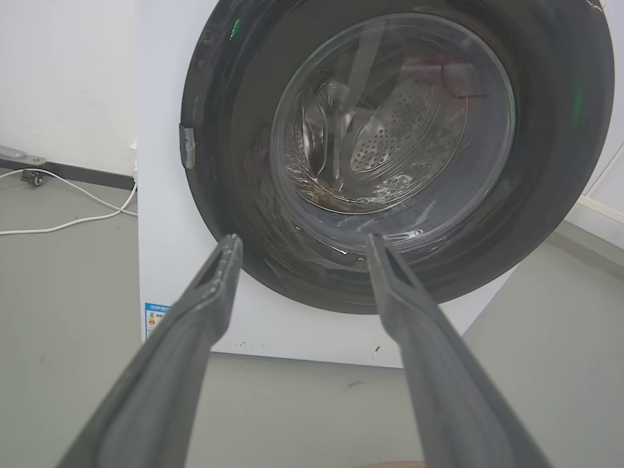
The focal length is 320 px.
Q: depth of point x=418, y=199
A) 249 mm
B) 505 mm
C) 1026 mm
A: B) 505 mm
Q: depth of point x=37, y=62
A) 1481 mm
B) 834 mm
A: B) 834 mm
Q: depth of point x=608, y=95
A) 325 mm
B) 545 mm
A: A) 325 mm
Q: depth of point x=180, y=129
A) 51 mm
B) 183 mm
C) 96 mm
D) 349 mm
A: D) 349 mm
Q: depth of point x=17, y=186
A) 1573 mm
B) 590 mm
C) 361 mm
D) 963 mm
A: D) 963 mm
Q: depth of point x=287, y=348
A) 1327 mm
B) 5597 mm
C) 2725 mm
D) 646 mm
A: D) 646 mm
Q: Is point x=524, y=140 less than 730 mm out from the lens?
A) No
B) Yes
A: B) Yes
